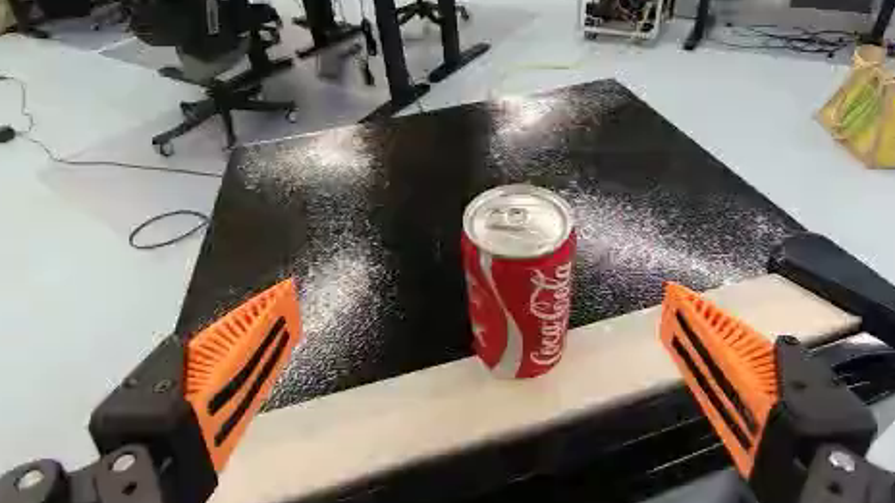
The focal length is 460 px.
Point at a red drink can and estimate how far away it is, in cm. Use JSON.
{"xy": [521, 293], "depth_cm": 22.6}
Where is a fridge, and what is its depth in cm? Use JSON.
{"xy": [375, 216], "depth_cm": 41.1}
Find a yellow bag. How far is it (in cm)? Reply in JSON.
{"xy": [888, 108], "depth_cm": 164.7}
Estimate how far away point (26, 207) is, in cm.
180.7
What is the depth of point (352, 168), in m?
0.476
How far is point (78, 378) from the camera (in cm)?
116.5
